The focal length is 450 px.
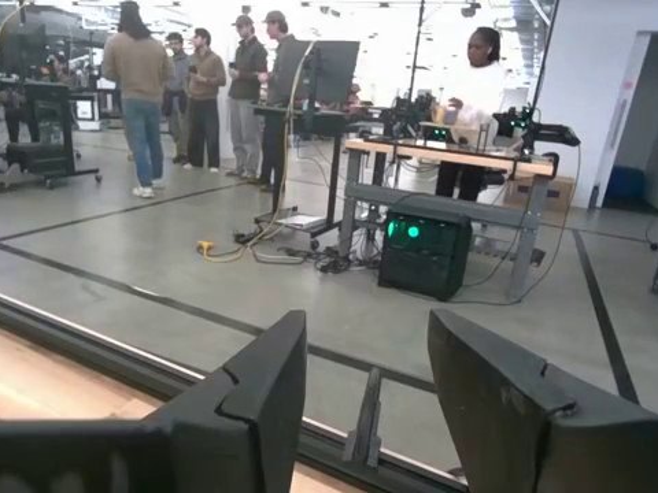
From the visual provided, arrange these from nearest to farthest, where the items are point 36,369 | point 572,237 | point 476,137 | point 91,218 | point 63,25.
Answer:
point 36,369 < point 476,137 < point 91,218 < point 572,237 < point 63,25

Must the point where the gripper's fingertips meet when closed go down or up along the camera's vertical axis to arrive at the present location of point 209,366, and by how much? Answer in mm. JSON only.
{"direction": "down", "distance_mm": 464}

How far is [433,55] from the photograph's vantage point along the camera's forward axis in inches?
149.29

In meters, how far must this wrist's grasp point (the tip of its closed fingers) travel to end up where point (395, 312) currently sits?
2.298

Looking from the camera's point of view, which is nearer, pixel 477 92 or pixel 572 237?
pixel 477 92

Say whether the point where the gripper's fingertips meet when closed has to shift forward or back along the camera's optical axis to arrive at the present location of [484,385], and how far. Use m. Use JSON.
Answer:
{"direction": "back", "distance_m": 0.033}

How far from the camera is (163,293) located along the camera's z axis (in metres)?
2.358

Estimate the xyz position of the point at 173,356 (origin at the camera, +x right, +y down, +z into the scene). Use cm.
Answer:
(-64.2, 45.5, 182.7)

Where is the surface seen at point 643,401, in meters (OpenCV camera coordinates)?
(1.255, 0.621, 1.774)

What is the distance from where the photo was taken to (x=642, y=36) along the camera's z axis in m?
4.714

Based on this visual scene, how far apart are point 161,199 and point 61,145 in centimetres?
116.5

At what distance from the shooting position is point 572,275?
3058 millimetres

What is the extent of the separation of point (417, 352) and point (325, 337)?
420mm

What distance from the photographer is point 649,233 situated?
424.5 centimetres

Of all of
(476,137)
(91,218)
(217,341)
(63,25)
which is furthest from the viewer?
(63,25)

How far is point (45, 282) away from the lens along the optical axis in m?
2.358

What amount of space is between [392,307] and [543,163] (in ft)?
3.658

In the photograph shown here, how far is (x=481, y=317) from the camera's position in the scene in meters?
2.375

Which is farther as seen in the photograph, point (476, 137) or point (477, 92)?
point (477, 92)

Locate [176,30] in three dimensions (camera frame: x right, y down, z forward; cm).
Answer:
(-143.6, -202.6, 415.8)

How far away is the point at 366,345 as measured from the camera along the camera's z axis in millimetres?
2022

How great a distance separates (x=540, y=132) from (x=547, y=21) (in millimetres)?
790

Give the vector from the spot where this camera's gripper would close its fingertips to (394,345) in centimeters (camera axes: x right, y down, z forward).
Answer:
(28.7, 43.5, 193.1)

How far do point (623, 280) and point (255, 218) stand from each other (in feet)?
8.656

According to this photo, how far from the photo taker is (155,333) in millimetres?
1988

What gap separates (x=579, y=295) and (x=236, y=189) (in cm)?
323.7

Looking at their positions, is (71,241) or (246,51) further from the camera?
(246,51)
